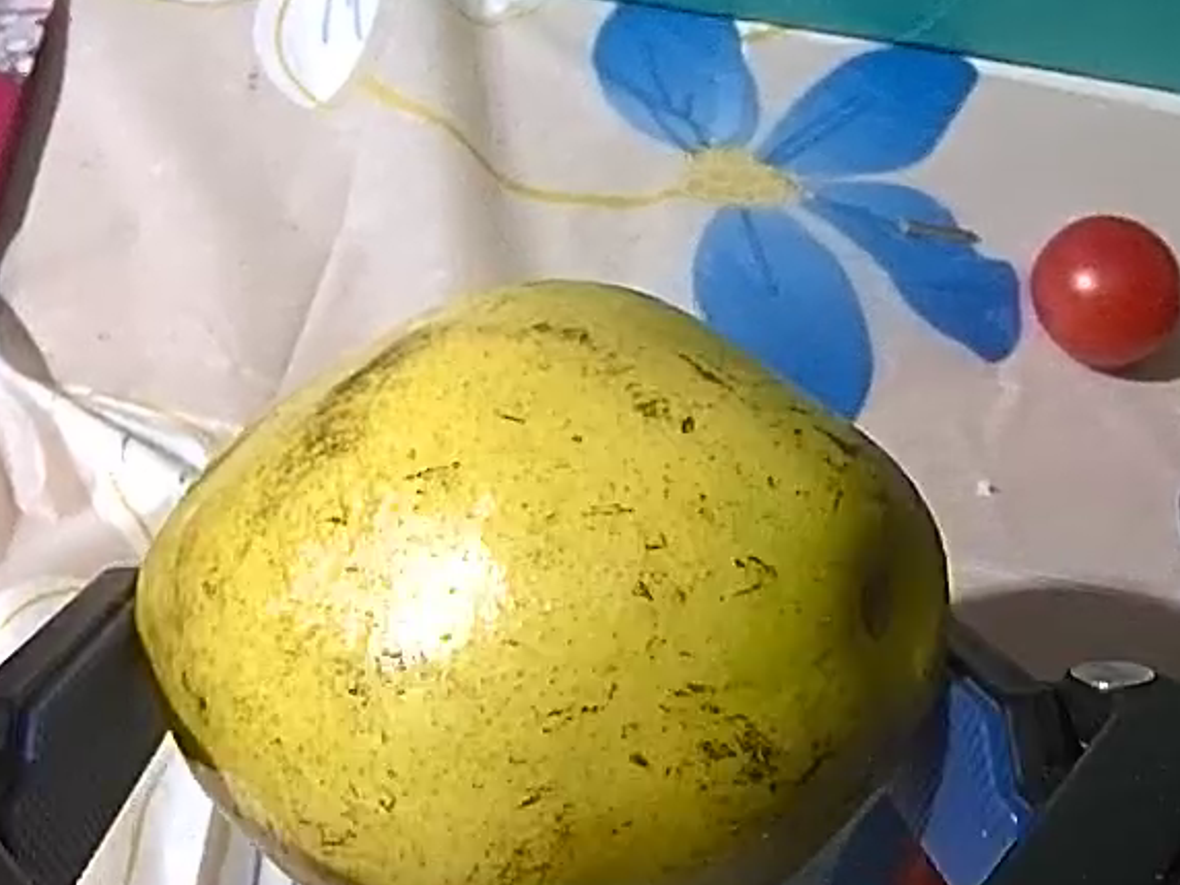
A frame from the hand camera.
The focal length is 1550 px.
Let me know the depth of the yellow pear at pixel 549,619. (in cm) In this image, the depth of the yellow pear at pixel 549,619 is roughly 10.3 cm.
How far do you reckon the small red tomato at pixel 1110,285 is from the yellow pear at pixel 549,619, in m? A string stretched from the small red tomato at pixel 1110,285 to the yellow pear at pixel 549,619 would measure 0.174 m.
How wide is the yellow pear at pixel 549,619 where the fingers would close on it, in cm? The yellow pear at pixel 549,619 measures 5.4 cm across.
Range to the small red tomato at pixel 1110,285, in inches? Along the camera's viewing axis, the small red tomato at pixel 1110,285 is 9.6 in out.
